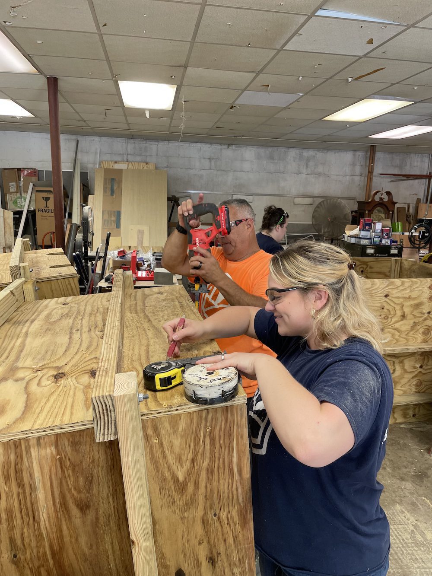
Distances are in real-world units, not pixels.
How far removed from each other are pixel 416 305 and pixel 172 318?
2.14 m

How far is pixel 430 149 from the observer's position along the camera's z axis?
8328 millimetres

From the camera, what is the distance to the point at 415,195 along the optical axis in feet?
30.2

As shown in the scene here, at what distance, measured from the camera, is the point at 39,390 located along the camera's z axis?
734 millimetres

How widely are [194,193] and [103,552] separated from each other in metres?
7.74

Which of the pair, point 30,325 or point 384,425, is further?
point 30,325

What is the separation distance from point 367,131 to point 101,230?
511 centimetres

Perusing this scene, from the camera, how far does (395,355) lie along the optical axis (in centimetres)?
281

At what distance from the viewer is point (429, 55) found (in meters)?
3.36

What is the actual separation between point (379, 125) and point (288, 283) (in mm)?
6270

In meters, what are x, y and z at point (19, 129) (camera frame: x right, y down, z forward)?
(-3.79, -3.05, 7.18)

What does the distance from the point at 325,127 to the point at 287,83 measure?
2.38 metres

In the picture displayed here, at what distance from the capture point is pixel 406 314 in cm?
267

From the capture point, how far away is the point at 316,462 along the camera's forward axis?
686mm

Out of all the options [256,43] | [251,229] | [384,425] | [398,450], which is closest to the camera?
[384,425]

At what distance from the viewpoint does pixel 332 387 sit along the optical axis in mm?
750

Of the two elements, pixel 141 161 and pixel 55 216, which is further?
pixel 141 161

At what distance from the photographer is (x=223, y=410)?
728 millimetres

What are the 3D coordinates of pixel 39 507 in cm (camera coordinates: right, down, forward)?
(-33, 41, 69)

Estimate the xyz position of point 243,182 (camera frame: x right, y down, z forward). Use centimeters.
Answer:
(60, -233, 830)

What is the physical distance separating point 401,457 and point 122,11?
12.4ft

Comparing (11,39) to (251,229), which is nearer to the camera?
(251,229)

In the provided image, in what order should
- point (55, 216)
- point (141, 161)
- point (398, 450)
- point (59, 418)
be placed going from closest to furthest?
point (59, 418) < point (398, 450) < point (55, 216) < point (141, 161)
